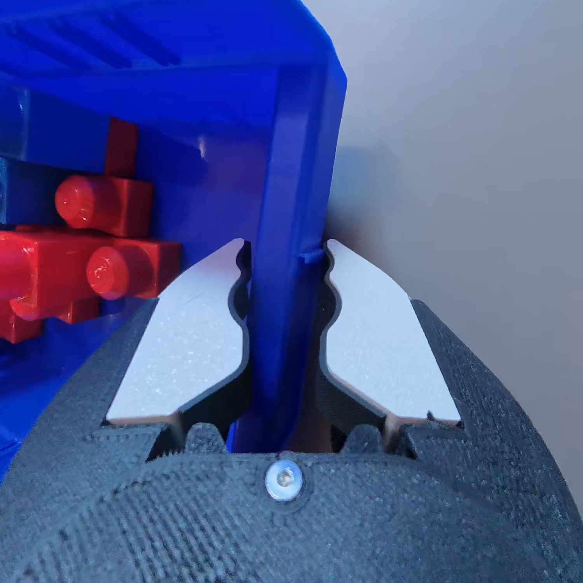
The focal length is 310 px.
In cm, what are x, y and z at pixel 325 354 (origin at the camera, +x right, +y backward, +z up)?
(0.8, -7.7, -1.5)

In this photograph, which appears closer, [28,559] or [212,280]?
[28,559]

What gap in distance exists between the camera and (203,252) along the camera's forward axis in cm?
16.7

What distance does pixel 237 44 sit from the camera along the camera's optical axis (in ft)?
0.293

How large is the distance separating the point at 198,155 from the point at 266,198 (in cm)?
8.0

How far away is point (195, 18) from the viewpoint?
0.082 meters

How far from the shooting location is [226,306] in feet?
0.300

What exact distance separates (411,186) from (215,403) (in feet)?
0.366

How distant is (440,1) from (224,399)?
6.23 inches

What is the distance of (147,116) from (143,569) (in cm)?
17.7

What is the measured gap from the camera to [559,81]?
0.342 ft

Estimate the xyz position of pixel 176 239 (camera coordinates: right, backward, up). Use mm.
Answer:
(-65, -172, 30)

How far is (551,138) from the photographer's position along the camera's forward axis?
4.26 inches

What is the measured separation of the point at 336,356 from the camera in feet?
0.255

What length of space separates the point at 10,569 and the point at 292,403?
0.309 feet

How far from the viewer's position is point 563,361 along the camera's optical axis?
0.394ft

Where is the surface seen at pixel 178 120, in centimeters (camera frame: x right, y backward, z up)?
(-5.9, -15.3, 8.9)

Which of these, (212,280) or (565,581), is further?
(212,280)

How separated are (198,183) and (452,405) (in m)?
0.147

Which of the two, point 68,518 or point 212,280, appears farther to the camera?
point 212,280

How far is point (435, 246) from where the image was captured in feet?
0.424
